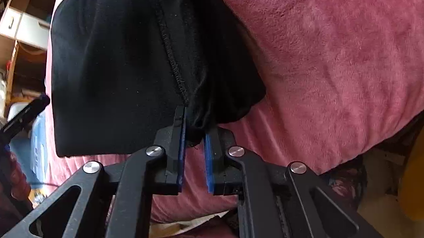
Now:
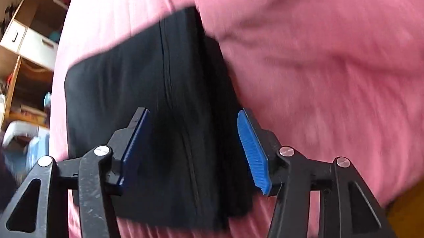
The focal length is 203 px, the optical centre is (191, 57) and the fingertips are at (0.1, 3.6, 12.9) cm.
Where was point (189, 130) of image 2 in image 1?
[166, 15]
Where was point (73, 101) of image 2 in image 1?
[57, 39]
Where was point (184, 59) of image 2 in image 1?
out of view
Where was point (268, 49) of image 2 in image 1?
out of view
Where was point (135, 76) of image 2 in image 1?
out of view
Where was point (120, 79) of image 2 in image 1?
out of view
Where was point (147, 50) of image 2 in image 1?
out of view
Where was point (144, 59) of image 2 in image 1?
out of view
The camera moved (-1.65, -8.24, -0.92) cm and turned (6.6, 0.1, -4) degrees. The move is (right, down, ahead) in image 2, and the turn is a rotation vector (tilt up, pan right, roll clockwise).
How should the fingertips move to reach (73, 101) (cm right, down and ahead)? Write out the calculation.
Same point in image 1: (57, 39)
Lens distortion: too large to triangulate
Estimated depth ≈ 26.0 cm
Right of the camera ≈ -17.7 cm
Down from the camera ≈ 6.6 cm
From the fingertips = (right, down, depth) - fingertips = (-17.7, 6.6, 26.0) - (0.1, 3.6, 12.9) = (-17.8, 3.0, 13.1) cm
Would the fingertips close on that exact spot? no
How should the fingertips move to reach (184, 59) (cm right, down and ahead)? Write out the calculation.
Same point in image 1: out of view, so can't triangulate
Estimated depth ≈ 18.0 cm
Right of the camera = (x - centre x) * depth / focal length = (184 - 191) * 18.0 / 203 = -0.6 cm
Down from the camera = (y - centre y) * depth / focal length = (59 - 57) * 18.0 / 203 = 0.2 cm
From the fingertips = (right, down, depth) - fingertips = (-0.6, 0.2, 18.0) - (0.1, 3.6, 12.9) = (-0.7, -3.4, 5.1) cm
Would the fingertips close on that exact spot? no
